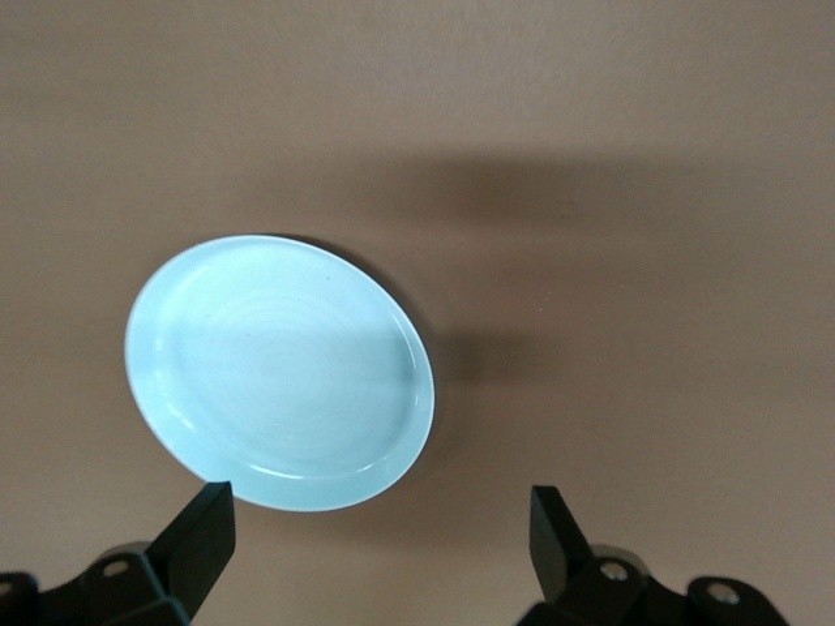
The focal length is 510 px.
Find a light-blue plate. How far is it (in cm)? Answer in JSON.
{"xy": [279, 372], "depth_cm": 31.0}
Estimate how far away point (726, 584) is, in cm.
9.7
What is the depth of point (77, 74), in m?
0.257
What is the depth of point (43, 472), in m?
0.370
